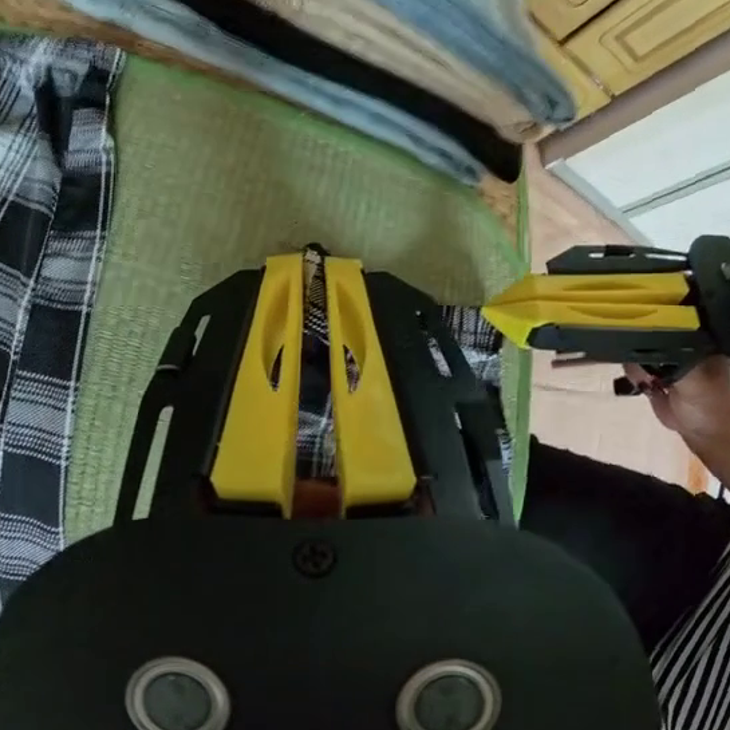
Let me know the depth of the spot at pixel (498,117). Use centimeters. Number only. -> 23.2
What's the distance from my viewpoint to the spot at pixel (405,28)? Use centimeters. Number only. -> 16.0
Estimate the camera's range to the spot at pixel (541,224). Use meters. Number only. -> 1.268
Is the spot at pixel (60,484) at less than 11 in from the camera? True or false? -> True.
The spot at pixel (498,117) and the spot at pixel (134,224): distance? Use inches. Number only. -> 10.3
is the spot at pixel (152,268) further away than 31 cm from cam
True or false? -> False.
